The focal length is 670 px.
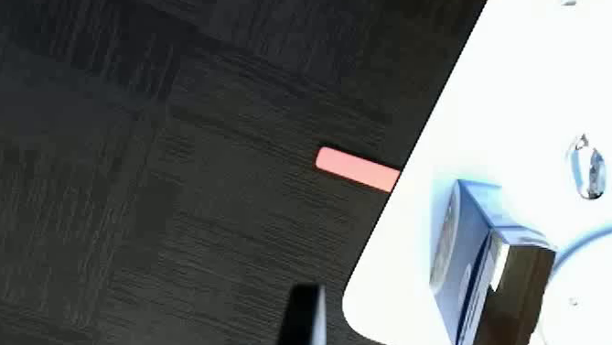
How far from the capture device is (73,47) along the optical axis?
3.867 feet

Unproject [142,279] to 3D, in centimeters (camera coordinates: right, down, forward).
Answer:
(-30.5, 20.3, 128.8)

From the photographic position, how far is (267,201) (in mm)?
1245

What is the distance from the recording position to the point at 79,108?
1.205 meters

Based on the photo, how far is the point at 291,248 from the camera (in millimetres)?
1271

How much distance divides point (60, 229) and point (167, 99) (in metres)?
0.315

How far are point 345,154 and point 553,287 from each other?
651 mm

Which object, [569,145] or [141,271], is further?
[141,271]

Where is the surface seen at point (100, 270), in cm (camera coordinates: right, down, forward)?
(-37.9, 18.5, 128.3)

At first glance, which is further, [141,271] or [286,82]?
[141,271]

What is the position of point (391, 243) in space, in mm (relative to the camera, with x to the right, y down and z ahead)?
(77, 65, 600)

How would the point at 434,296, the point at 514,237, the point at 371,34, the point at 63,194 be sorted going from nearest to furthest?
the point at 514,237 < the point at 434,296 < the point at 371,34 < the point at 63,194

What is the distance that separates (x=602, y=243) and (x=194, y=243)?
0.832 meters

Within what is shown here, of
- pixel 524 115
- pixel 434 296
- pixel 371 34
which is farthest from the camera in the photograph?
pixel 371 34

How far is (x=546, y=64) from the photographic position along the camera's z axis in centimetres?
55.6

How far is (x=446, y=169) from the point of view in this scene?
58.1 cm

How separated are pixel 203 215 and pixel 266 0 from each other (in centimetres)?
39.6

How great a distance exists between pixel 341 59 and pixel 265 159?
8.73 inches

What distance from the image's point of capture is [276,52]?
1175 millimetres

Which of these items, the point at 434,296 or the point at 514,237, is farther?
the point at 434,296

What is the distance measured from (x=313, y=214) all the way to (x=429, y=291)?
653 mm

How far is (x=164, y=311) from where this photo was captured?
4.284 feet

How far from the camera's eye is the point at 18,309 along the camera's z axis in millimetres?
1306
